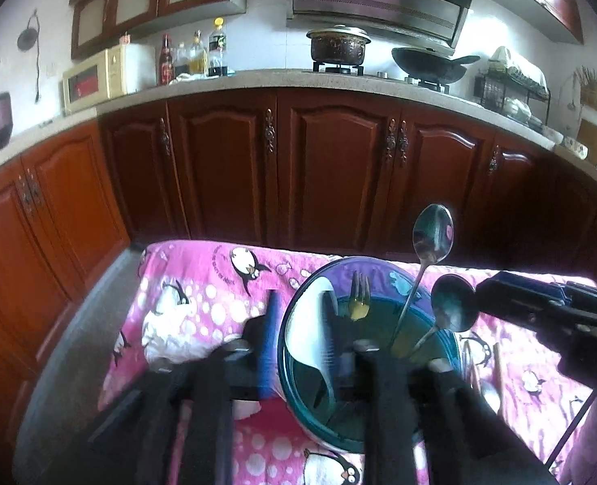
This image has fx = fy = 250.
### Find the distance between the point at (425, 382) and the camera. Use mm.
around 68 mm

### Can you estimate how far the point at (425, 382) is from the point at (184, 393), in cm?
around 8.4 cm

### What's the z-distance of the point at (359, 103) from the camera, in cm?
around 68.3 cm

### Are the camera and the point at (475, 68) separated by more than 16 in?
yes

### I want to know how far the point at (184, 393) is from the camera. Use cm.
around 7.0 cm

